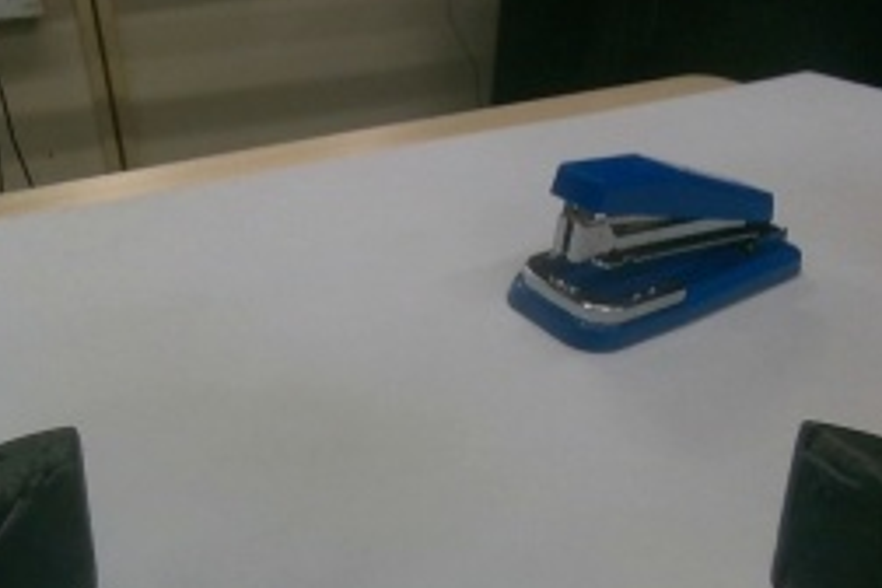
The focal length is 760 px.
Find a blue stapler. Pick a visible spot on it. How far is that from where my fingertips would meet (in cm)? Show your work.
Where the fingertips would meet: pixel (426, 453), depth ≈ 11.2 cm
Blue stapler: pixel (670, 243), depth ≈ 30.2 cm
Forward = object depth − fingertip depth = 30.2 − 11.2 = 19.0 cm
Right of the fingertips ≈ 11.6 cm
Down from the fingertips ≈ -7.3 cm
Distance = √(forward² + right² + down²) = √(19.0² + 11.6² + (-7.3)²) = 23.4 cm
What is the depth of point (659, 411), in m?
0.257
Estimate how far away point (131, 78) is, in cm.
139.8
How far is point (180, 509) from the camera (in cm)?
22.0
